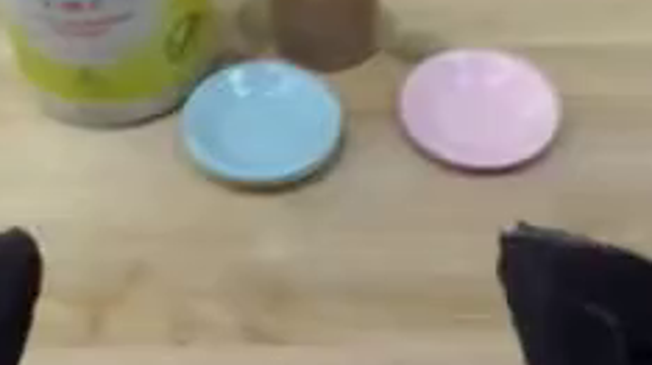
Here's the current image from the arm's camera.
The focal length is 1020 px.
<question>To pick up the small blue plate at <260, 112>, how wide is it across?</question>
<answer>About 7.9 centimeters across.</answer>
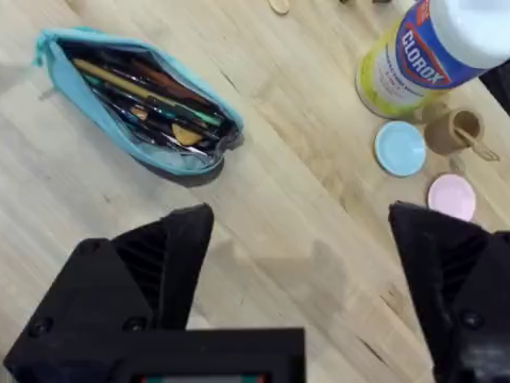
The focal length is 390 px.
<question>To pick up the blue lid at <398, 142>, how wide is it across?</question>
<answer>About 7.5 centimeters across.</answer>
